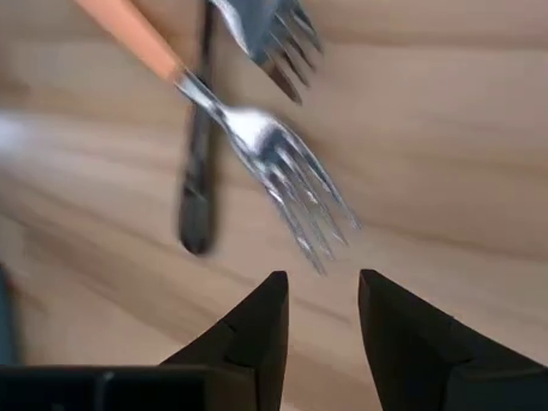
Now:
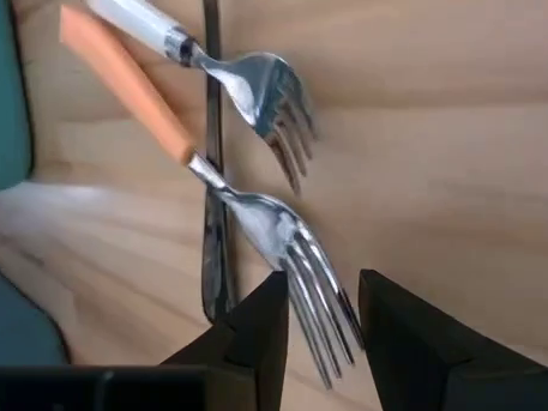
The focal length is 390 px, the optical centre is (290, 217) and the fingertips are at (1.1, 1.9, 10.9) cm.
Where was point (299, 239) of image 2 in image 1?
[294, 154]
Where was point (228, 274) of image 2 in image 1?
[209, 198]
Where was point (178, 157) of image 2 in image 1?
[163, 75]
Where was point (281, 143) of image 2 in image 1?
[279, 68]
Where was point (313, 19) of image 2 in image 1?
out of view
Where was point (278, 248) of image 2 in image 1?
[268, 168]
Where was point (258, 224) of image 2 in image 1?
[248, 145]
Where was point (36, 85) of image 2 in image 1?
out of view
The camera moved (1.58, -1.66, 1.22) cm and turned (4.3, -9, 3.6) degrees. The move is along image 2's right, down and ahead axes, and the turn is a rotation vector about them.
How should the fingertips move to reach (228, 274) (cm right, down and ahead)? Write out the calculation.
In image 1: (209, 198)
Lens distortion: small
Corrected for the turn = (209, 198) rotated by (-4.3, 9, -3.6) degrees = (271, 231)
Shift in x = 271 - 228 = 43 px
Pixels from centre = 271 - 290 = -19 px
Depth = (focal length * move right - pixels from centre * move ahead) / shift = (390 * 1.58 - (-19) * 1.22) / 43 = (616.2 - (-23.18)) / 43 = 639.38 / 43 = 14.9 cm
Right of the camera = (x - centre x) * depth / focal length = (228 - 290) * 14.9 / 390 = -2.4 cm
Down from the camera = (y - centre y) * depth / focal length = (274 - 217) * 14.9 / 390 = 2.2 cm
Offset = (right, down, depth) - fingertips = (-2.4, 2.2, 14.9) - (1.1, 1.9, 10.9) = (-3.5, 0.3, 4.0) cm
Would the fingertips close on that exact spot? no
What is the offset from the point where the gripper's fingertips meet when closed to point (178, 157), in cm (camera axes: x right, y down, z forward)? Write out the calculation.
In image 1: (163, 75)
Lens distortion: small
Corrected for the turn = (163, 75) rotated by (-4.3, 9, -3.6) degrees = (223, 118)
Shift in x = 223 - 178 = 45 px
Pixels from centre = 223 - 290 = -67 px
Depth = (focal length * move right - pixels from centre * move ahead) / shift = (390 * 1.58 - (-67) * 1.22) / 45 = (616.2 - (-81.74)) / 45 = 697.94 / 45 = 15.5 cm
Right of the camera = (x - centre x) * depth / focal length = (178 - 290) * 15.5 / 390 = -4.5 cm
Down from the camera = (y - centre y) * depth / focal length = (157 - 217) * 15.5 / 390 = -2.4 cm
Offset = (right, down, depth) - fingertips = (-4.5, -2.4, 15.5) - (1.1, 1.9, 10.9) = (-5.6, -4.3, 4.6) cm
Would the fingertips close on that exact spot? no
